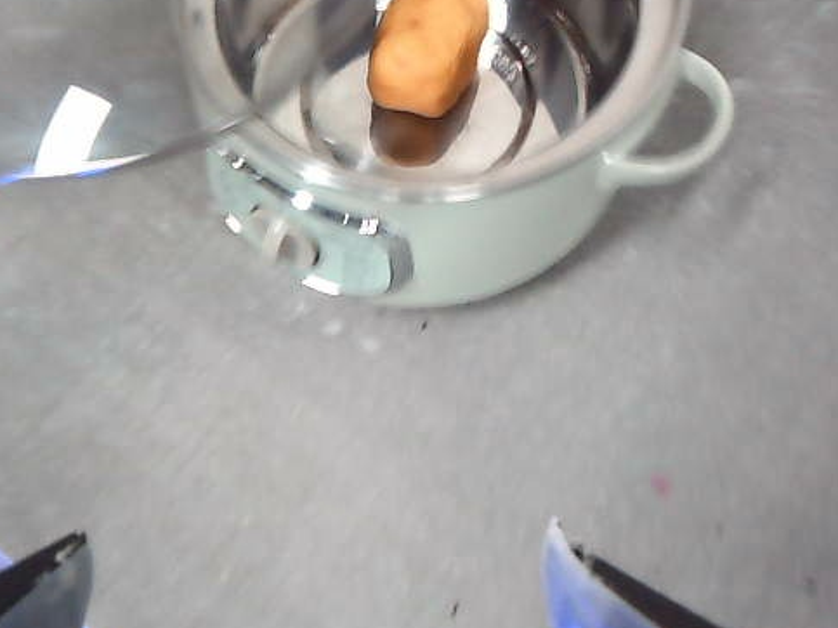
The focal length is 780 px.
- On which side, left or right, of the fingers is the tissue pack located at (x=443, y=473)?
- The camera can't see the tissue pack from here.
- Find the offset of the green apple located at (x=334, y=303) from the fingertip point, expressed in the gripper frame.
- The camera can't see the green apple from here.
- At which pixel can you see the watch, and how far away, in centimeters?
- The camera can't see the watch from here.
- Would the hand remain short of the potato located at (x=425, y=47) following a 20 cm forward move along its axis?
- Yep.
